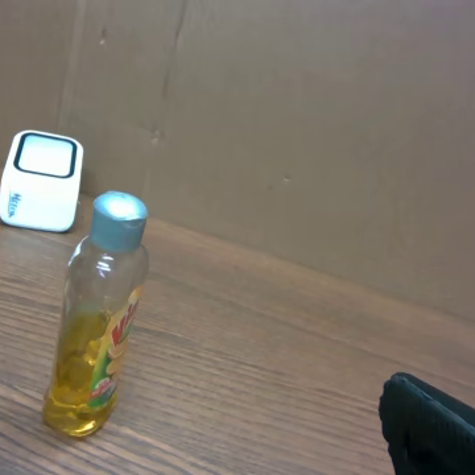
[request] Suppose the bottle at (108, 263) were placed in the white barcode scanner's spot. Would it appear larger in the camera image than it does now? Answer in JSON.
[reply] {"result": "no"}
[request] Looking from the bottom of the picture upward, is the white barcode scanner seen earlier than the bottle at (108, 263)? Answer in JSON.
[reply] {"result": "no"}
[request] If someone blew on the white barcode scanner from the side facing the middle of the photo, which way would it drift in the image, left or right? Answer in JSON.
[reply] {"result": "left"}
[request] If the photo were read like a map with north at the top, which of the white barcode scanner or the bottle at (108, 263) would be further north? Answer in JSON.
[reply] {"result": "the white barcode scanner"}
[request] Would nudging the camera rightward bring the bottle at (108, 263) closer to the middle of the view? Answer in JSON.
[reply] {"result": "no"}
